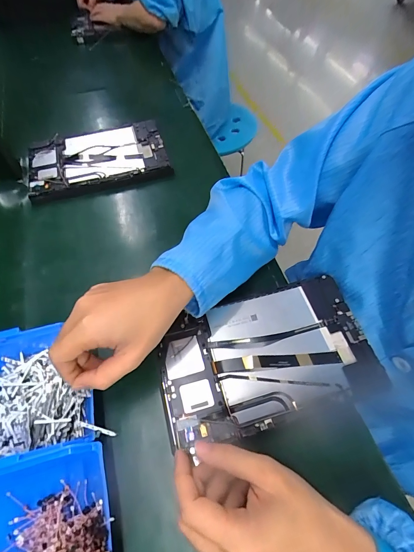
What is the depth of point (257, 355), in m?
0.334
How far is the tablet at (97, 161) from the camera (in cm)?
54.4
